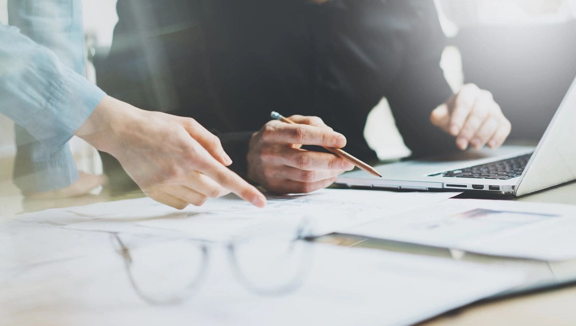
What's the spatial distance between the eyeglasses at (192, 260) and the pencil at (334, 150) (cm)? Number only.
29.9
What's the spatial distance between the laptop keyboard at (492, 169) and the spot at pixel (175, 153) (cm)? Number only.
40.0
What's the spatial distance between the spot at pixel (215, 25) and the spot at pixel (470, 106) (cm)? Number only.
44.0
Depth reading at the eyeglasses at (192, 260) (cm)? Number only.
49.3
